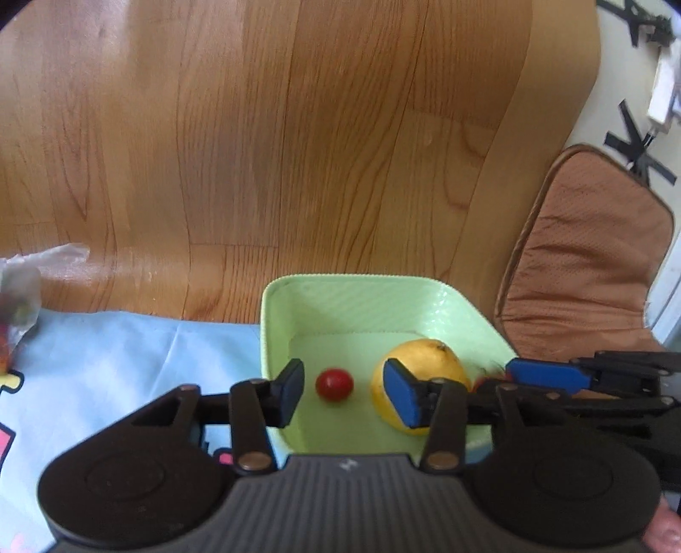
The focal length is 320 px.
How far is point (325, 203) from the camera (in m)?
0.27
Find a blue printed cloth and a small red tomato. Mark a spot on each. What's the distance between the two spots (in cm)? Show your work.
Blue printed cloth: pixel (127, 352), depth ≈ 21.0 cm
Small red tomato: pixel (333, 384), depth ≈ 21.6 cm
Difference in the image plane ≈ 17.1 cm
Depth difference = 21.6 - 21.0 = 0.6 cm
Straight-line distance = √(difference in the image plane² + depth difference²) = √(17.1² + 0.6²) = 17.1 cm
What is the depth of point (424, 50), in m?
0.18
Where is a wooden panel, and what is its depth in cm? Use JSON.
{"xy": [299, 148], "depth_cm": 23.2}
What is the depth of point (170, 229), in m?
0.26
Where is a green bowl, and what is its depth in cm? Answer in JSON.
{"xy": [361, 294], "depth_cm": 27.9}
